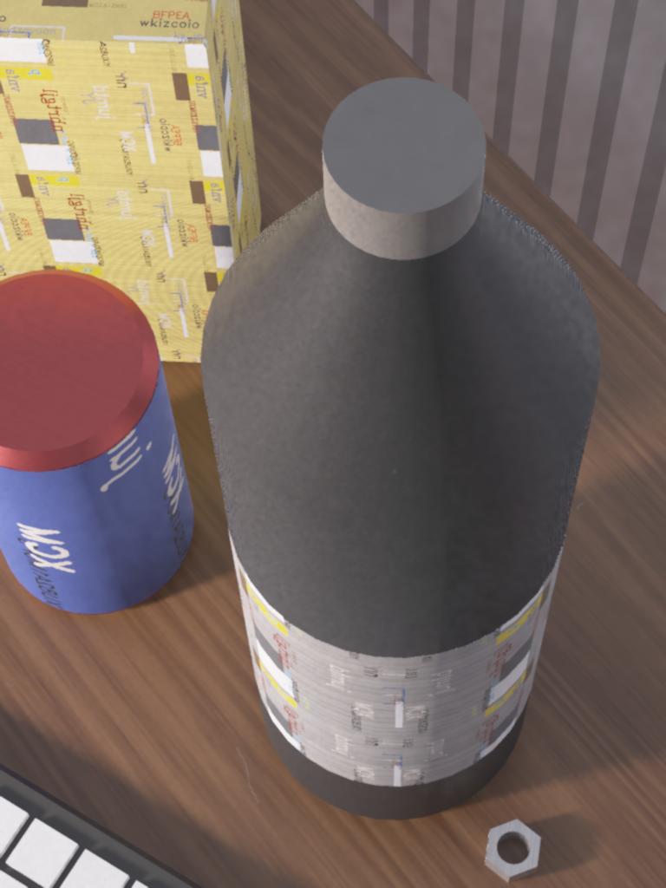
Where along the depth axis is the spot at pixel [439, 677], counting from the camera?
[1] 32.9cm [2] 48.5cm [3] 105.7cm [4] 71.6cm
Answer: [2] 48.5cm
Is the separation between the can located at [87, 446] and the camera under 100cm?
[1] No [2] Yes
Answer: [2] Yes
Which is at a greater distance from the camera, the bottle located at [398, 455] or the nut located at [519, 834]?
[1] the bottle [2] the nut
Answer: [2] the nut
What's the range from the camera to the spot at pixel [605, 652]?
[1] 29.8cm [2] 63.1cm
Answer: [2] 63.1cm
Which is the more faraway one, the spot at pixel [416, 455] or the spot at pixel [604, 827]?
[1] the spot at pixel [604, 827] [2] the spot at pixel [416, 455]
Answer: [1] the spot at pixel [604, 827]
